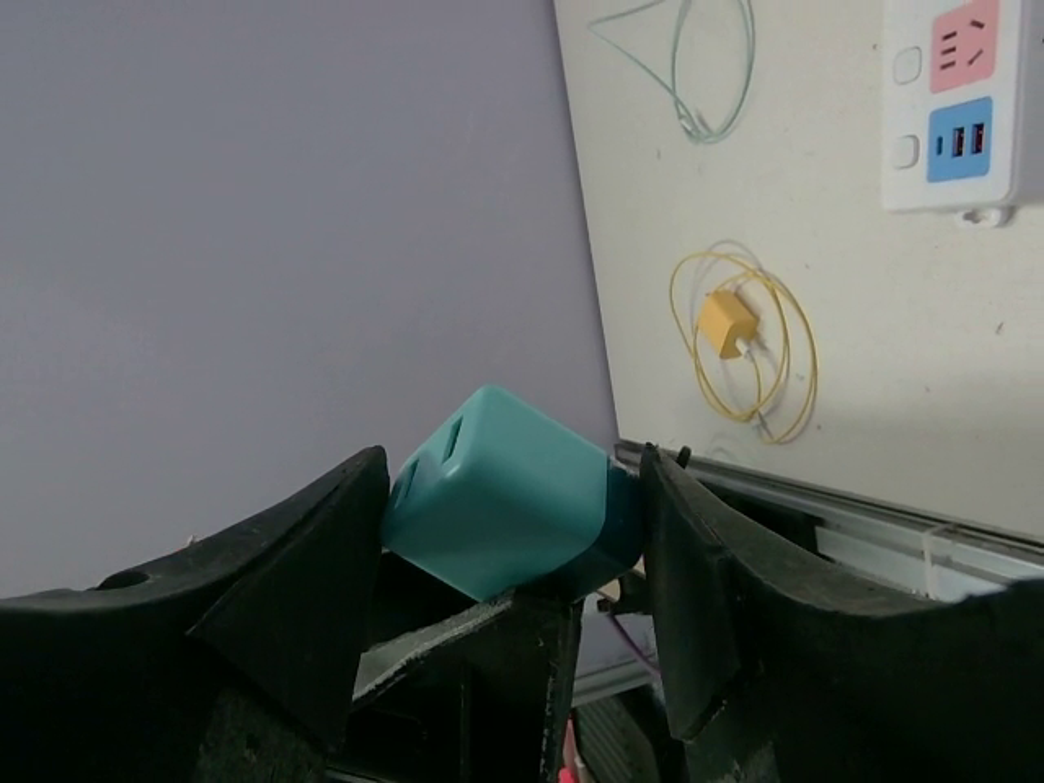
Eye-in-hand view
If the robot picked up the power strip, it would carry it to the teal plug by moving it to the left in the frame.
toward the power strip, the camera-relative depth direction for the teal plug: farther
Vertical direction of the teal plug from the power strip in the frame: down
